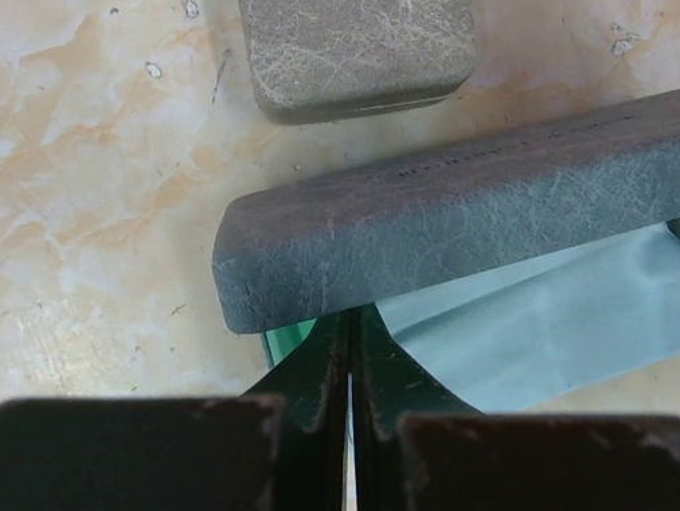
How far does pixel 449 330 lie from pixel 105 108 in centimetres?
13.3

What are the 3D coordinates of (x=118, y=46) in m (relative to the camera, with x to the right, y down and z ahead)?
(-0.073, -0.069, 0.172)

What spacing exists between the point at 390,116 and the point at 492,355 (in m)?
0.09

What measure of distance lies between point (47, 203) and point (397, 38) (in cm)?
12.4

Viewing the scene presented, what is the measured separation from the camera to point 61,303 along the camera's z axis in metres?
0.18

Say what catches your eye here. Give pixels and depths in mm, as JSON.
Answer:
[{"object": "dark grey oblong felt-textured case", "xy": [489, 209], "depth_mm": 101}, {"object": "light blue-green wiping cloth", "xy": [559, 322], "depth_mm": 167}]

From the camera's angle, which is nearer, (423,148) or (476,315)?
(476,315)

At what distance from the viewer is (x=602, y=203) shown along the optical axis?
0.10 meters

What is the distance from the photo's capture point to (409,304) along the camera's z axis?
0.508ft

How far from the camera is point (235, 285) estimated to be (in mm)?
100

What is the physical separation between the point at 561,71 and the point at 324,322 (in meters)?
0.13

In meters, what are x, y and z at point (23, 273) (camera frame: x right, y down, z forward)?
(-0.105, 0.006, 0.174)

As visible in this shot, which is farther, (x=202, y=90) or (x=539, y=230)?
(x=202, y=90)

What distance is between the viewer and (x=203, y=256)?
0.18 meters

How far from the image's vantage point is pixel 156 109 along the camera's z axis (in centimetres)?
17.5

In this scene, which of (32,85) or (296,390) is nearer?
(296,390)

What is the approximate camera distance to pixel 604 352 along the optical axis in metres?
0.17

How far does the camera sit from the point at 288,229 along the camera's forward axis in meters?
0.10
